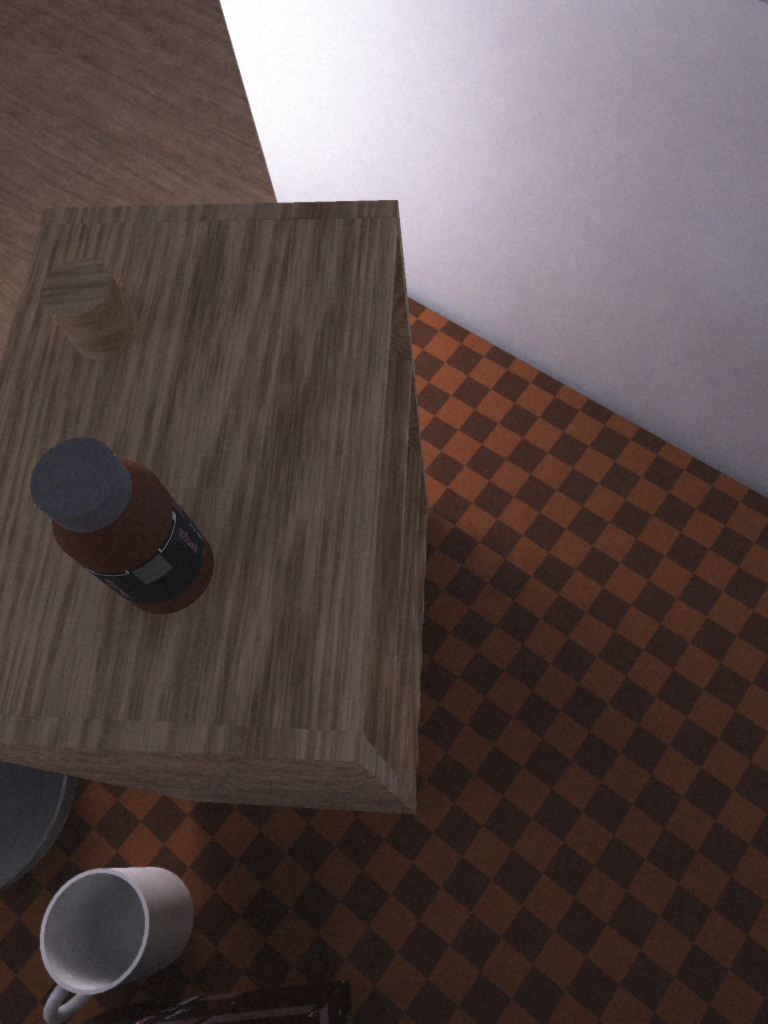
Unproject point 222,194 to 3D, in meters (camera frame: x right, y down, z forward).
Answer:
(-0.391, -0.769, 1.920)

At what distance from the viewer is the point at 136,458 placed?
1.227ft

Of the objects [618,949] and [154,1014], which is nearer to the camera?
[154,1014]

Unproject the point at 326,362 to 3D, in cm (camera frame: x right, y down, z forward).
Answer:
(-2.8, -7.3, 38.6)

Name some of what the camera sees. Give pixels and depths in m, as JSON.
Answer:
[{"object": "mug", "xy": [111, 932], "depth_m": 0.662}]

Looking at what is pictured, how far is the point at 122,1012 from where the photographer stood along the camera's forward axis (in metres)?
0.599

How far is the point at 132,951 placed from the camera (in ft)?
2.148

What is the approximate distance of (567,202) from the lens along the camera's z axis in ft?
2.124

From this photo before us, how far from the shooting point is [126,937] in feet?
2.164

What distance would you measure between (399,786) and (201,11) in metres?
2.367

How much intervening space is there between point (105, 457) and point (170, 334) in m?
0.152

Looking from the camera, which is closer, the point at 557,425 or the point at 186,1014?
the point at 186,1014

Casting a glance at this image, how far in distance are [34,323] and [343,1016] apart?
1.721 feet

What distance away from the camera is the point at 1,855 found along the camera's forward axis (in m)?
0.688

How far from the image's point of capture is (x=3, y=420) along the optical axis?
389 mm

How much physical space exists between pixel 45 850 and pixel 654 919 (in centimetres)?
49.0

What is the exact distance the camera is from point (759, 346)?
2.089 ft

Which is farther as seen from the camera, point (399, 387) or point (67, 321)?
point (399, 387)
